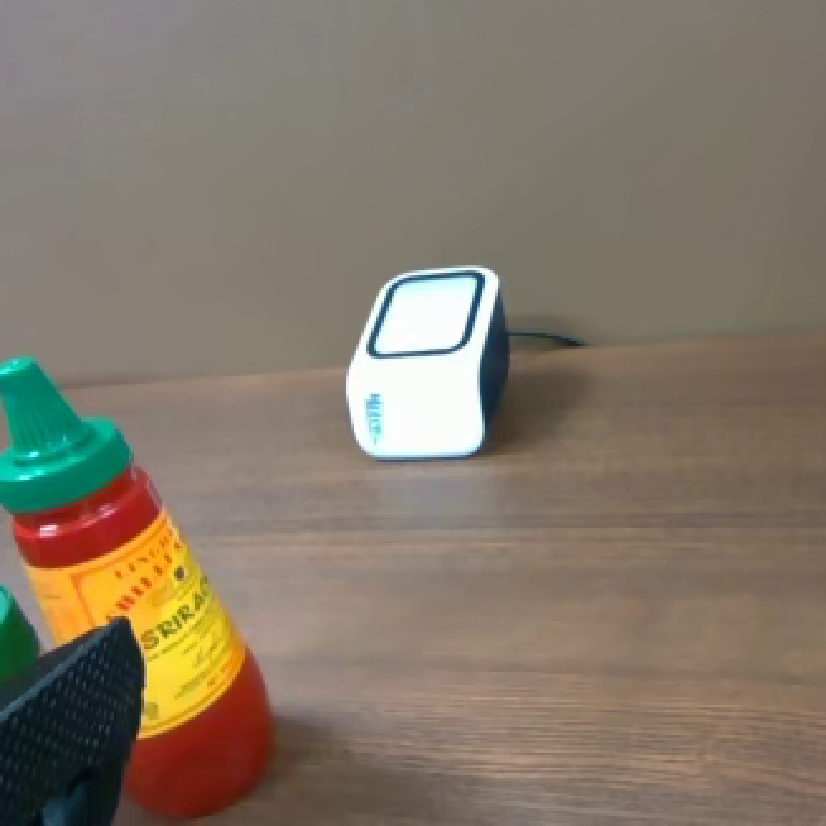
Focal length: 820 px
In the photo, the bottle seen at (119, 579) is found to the left of the gripper.
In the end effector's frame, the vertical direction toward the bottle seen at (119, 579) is down.
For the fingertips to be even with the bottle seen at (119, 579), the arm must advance 5.5 inches.
